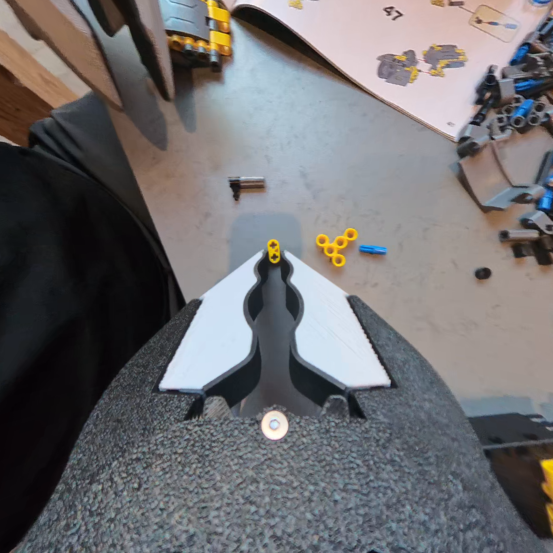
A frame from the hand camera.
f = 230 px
[request] I want to know how far the surface at (6,305) is from the camera. Reply in plain English.
[reply] The camera sees the surface at (6,305) at a depth of 141 mm.
[request] What's the depth to the small yellow two-hole link @ (273,251)? Reply in plain English.
[reply] From the viewpoint of this photo, the small yellow two-hole link @ (273,251) is 149 mm away.
[request] How distant is the blue pin @ (372,249) from the surface at (416,126)? Reply in plain English.
[reply] Taking depth into account, the surface at (416,126) and the blue pin @ (372,249) are 89 mm apart.
[request] Depth comparison between the surface at (130,88) and the blue pin @ (372,249): which is farther? Reply in plain English.
[reply] Checking the surface at (130,88) against the blue pin @ (372,249), the farther from the camera turns out to be the surface at (130,88).
[request] i need the depth for the yellow multi-hole connector @ (335,246)
Reply in plain English.
[reply] In this image, the depth of the yellow multi-hole connector @ (335,246) is roughly 146 mm.
